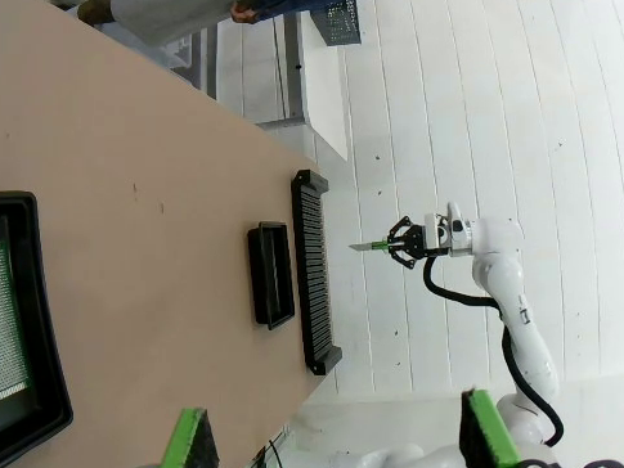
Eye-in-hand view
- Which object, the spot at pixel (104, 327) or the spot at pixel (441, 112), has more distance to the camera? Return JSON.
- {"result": "spot at pixel (441, 112)"}
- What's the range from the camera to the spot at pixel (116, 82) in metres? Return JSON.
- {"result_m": 0.48}
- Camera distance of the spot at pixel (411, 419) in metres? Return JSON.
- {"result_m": 2.12}
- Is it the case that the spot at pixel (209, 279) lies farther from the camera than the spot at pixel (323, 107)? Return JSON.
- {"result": false}
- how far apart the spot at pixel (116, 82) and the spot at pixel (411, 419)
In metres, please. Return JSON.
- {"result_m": 2.09}
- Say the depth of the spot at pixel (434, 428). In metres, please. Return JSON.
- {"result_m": 2.08}
